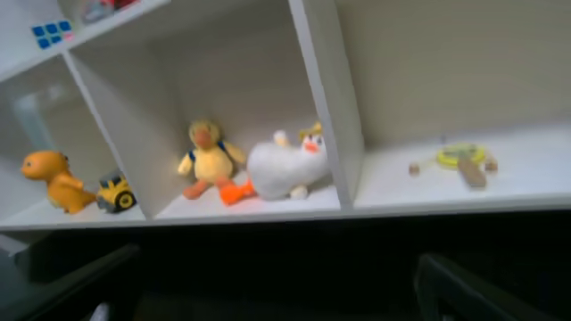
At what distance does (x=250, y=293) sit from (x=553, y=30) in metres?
0.513

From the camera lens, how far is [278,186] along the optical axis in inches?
15.21

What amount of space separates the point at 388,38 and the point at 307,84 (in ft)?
0.444

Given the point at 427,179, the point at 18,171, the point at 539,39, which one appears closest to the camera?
the point at 427,179

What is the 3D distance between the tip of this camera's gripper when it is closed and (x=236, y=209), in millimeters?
318

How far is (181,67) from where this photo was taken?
1.709ft

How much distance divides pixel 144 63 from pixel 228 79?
0.143 metres

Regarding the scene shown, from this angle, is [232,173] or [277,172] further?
[232,173]

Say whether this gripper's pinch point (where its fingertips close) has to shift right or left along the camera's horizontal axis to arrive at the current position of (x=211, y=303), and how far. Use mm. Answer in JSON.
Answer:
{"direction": "left", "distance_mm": 95}

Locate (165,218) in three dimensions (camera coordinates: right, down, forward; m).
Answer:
(-0.184, 0.086, 0.453)

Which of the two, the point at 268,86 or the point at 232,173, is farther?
the point at 232,173

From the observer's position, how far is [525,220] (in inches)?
13.67

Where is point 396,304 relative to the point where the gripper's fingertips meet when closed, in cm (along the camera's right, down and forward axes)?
(11.8, 11.8, 20.6)

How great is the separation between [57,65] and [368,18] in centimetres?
48.3

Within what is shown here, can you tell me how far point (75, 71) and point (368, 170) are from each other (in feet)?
1.380

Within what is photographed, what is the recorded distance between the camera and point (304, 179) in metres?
0.376

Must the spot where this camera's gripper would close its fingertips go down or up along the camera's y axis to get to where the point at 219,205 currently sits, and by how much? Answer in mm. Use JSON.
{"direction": "down", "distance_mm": 33}

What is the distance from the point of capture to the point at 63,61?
45.2 cm

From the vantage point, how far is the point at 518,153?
337mm

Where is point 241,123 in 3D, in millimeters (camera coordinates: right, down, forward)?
(-77, -72, 530)

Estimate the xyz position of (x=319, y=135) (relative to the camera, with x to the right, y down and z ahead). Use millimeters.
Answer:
(46, -36, 371)

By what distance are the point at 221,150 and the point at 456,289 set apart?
48.2 centimetres

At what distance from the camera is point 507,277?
29.3 cm

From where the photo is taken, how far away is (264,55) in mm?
464

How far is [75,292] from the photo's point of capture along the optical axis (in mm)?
67

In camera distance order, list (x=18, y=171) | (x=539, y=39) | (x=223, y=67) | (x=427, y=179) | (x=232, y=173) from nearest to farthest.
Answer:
(x=427, y=179) < (x=539, y=39) < (x=223, y=67) < (x=232, y=173) < (x=18, y=171)

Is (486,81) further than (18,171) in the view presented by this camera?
No
